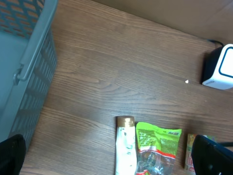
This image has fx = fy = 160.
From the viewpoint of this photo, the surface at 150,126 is 0.48 m away.
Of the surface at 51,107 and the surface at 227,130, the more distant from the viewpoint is the surface at 227,130.
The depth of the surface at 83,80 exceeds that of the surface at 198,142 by 0.39 m.
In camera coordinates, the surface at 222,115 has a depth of 0.54 m.
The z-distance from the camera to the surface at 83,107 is 0.46 m.
